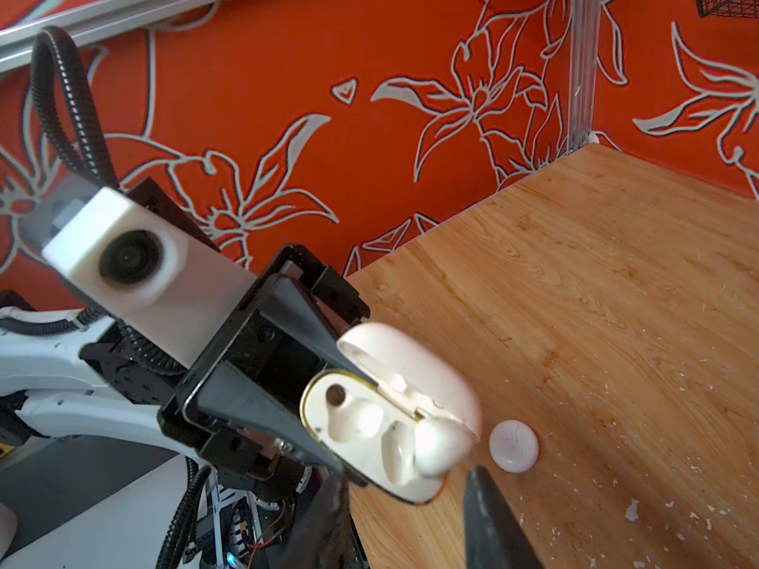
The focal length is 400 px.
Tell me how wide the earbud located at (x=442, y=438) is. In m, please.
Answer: about 0.017 m
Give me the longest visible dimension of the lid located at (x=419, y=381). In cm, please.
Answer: about 5.0 cm
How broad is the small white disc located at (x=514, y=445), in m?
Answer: about 0.049 m
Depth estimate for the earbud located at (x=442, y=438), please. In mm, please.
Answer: about 120 mm
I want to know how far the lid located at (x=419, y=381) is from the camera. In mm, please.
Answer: about 125 mm
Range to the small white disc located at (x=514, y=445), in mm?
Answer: about 407 mm
